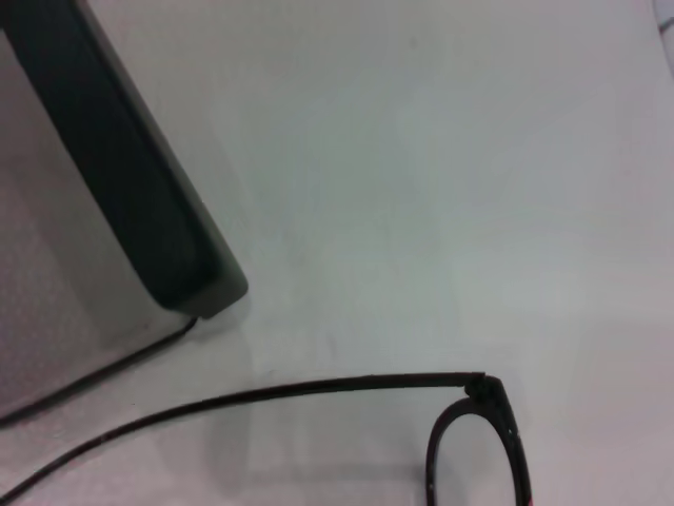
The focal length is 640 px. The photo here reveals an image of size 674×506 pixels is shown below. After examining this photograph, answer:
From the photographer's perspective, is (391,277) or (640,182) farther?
(640,182)

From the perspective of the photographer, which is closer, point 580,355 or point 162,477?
point 162,477

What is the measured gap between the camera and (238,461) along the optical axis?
22.4 centimetres

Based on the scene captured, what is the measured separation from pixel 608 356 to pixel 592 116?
0.15m

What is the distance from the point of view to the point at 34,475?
7.68 inches

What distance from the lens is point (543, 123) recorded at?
0.36m

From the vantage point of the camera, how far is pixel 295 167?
0.892 ft

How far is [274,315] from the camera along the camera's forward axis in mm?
246

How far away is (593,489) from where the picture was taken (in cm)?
29.4

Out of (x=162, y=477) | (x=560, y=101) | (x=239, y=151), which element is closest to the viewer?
(x=162, y=477)

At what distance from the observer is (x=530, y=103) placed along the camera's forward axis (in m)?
0.36

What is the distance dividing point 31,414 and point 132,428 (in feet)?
0.10

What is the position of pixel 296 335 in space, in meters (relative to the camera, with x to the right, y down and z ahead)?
(-0.019, 0.032, 0.248)

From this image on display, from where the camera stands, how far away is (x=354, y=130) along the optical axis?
0.965ft

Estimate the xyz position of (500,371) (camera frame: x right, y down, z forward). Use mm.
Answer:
(71, 53, 290)

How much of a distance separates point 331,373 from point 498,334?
3.53 inches

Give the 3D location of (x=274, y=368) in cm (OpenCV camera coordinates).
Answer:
(-2.6, 4.3, 24.0)

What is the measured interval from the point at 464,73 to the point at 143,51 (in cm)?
16.9

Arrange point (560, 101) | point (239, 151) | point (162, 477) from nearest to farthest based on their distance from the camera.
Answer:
point (162, 477) → point (239, 151) → point (560, 101)

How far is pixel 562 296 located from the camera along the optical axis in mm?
324

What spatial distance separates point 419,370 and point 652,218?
0.650ft

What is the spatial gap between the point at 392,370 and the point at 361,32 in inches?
6.56

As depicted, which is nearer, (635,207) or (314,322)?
(314,322)
